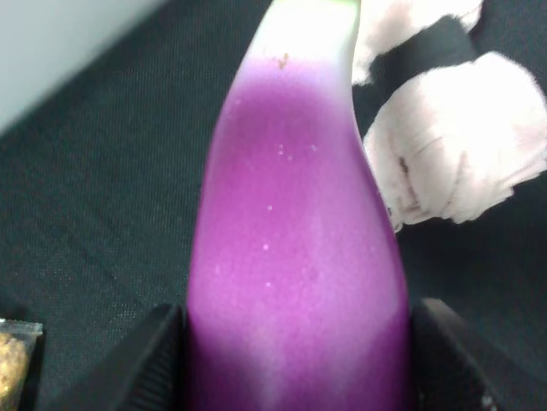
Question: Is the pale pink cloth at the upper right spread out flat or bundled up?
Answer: Bundled up

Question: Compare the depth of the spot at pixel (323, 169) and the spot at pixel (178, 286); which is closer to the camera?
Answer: the spot at pixel (323, 169)

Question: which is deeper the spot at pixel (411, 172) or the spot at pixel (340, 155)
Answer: the spot at pixel (411, 172)

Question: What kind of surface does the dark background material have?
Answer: It has a fine, woven-looking fabric texture.

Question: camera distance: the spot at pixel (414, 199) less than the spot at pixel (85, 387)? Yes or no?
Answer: no

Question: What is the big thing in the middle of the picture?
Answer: A purple eggplant

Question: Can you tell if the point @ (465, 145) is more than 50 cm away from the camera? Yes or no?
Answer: no

